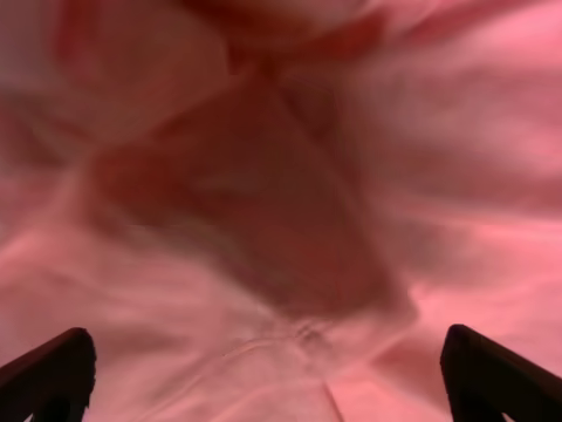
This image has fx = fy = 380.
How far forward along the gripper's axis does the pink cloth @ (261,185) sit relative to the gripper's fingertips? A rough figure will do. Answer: I'd say 5 centimetres.
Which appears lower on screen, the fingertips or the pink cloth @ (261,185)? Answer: In the picture, the fingertips appear lower than the pink cloth @ (261,185).
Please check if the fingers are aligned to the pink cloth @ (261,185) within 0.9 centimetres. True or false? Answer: False.
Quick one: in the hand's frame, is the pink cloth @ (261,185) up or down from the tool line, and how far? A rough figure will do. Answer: It's 2 centimetres up in the gripper's frame.
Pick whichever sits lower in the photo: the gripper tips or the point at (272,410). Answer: In the photo, the point at (272,410) appears lower than the gripper tips.
